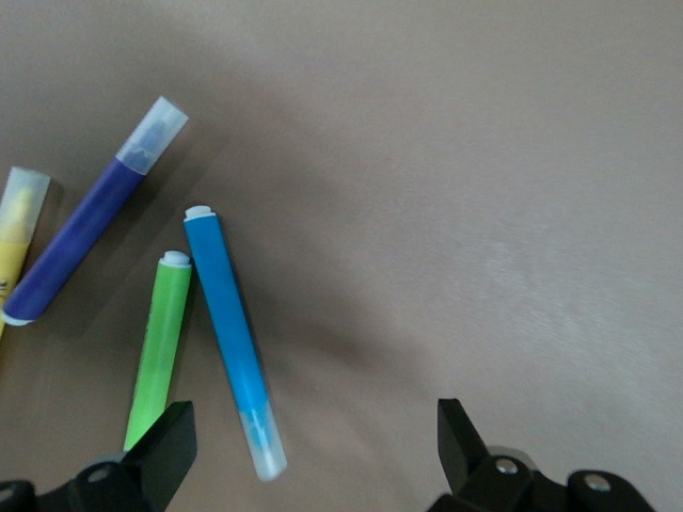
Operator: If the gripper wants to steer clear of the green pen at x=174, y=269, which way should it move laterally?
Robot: right
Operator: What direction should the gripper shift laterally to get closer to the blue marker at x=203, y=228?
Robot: left
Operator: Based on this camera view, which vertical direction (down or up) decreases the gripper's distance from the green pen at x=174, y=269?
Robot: up
